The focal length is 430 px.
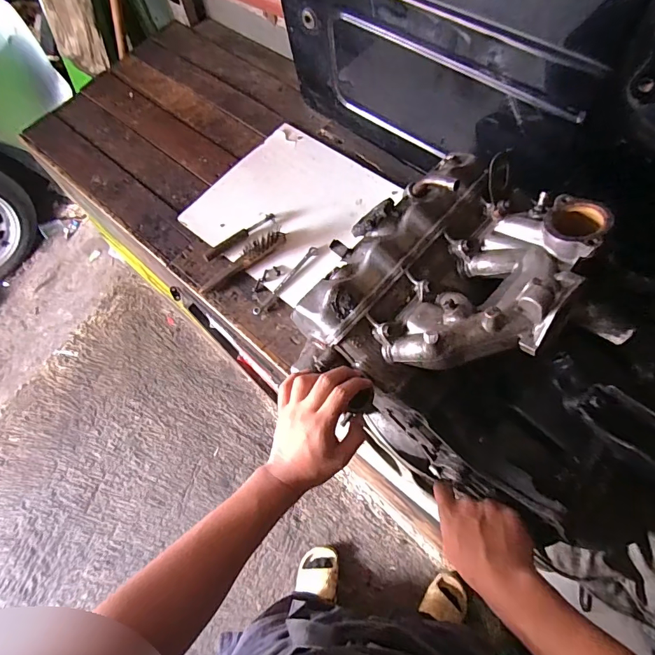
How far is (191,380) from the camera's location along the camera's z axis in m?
1.477

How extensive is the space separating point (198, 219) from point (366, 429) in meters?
0.585

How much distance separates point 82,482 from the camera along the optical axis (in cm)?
134.4

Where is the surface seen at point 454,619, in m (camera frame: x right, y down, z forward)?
(0.318, 0.729, 1.067)

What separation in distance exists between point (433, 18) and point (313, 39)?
29.3cm

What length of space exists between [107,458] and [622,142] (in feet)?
5.014

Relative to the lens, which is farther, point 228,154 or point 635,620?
point 228,154

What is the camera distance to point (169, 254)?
3.004 feet

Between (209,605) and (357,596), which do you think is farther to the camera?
(357,596)

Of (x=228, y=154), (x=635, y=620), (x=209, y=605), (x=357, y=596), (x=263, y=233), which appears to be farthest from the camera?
(x=357, y=596)

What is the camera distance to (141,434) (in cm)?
140.7

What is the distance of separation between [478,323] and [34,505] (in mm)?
1497

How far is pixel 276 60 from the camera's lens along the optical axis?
1.115 metres

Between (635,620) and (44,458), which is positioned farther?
(44,458)

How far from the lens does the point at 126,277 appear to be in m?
1.681

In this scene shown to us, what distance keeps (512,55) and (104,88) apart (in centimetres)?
103.0

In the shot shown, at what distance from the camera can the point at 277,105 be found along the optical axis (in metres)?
1.061

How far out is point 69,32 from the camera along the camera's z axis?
132.8 cm

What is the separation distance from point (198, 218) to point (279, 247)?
21.0 centimetres

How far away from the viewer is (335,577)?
1.170 m

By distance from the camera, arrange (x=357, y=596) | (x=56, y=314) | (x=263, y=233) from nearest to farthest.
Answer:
(x=263, y=233)
(x=357, y=596)
(x=56, y=314)

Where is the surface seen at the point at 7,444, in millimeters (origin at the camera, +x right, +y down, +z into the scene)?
(-1064, 390, 1400)

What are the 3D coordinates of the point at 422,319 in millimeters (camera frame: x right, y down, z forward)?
(104, -8, 469)
